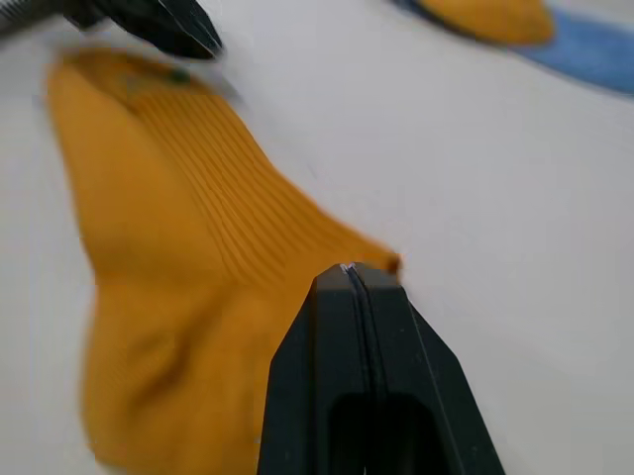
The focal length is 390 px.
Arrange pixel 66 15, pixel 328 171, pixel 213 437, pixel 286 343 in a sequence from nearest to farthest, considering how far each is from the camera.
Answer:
1. pixel 286 343
2. pixel 213 437
3. pixel 328 171
4. pixel 66 15

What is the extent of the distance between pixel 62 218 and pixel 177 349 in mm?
80

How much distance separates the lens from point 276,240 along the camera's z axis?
0.473 feet

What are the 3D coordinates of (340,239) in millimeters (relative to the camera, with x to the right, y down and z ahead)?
(9, 1, 141)

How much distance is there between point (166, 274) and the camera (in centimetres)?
13.1

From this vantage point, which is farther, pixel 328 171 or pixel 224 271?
pixel 328 171

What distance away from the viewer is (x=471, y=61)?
231mm

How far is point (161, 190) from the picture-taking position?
0.510 feet

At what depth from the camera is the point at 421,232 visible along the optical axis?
0.143 m

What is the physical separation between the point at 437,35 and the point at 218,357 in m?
0.244

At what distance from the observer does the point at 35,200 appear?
157 mm

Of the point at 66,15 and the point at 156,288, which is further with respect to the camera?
the point at 66,15

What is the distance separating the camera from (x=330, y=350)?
6.3 cm

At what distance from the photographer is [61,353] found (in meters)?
0.113

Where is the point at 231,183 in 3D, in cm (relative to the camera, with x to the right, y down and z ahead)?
(-3.5, -2.2, 16.2)

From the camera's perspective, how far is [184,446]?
0.099m

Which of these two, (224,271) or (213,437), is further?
(224,271)

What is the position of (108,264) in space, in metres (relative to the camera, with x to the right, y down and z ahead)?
(-0.073, 0.010, 0.136)

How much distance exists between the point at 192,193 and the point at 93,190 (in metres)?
0.040

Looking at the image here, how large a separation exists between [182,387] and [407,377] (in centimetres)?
7.4

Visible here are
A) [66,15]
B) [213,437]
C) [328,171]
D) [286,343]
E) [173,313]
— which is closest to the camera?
[286,343]

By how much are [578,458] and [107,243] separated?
0.510ft

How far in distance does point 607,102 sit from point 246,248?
0.205 metres
